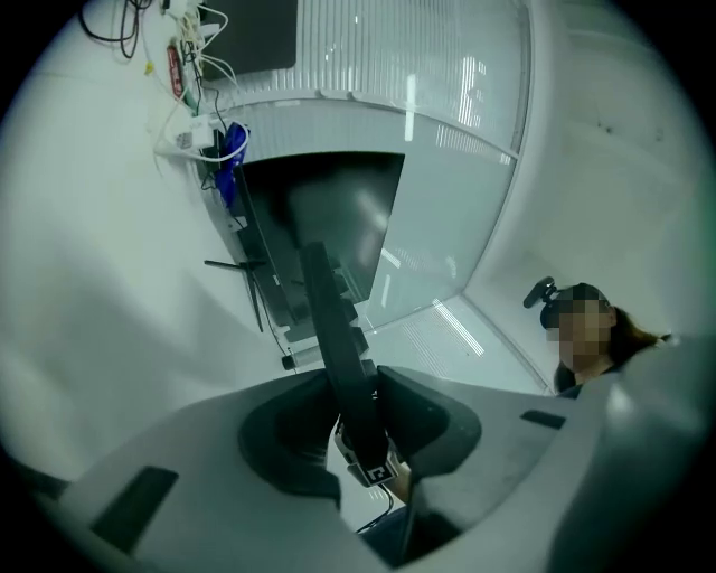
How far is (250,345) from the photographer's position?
1.300 feet

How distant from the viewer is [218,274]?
1.050 ft

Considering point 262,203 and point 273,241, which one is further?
point 273,241

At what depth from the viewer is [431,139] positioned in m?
0.525

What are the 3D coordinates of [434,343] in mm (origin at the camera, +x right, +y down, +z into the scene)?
(564, 423, 1140)

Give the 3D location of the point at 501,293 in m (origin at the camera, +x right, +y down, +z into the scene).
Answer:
(1.250, 0.073, 1.205)

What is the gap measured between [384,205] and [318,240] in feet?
0.653

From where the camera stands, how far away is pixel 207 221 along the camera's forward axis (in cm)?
29.5

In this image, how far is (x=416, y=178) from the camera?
0.623 m

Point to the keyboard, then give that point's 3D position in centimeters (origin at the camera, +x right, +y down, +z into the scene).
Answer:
(335, 335), at (-1.3, 2.9, 9.5)

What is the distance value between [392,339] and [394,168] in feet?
3.499

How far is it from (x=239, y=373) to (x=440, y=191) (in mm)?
1001

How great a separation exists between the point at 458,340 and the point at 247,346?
1333mm

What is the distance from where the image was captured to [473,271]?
1359mm

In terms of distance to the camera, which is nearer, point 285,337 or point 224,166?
point 224,166

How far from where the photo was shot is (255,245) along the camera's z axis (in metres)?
0.502

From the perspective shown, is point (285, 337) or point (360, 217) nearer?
point (360, 217)

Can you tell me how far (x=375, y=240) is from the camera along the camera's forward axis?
51.7 centimetres
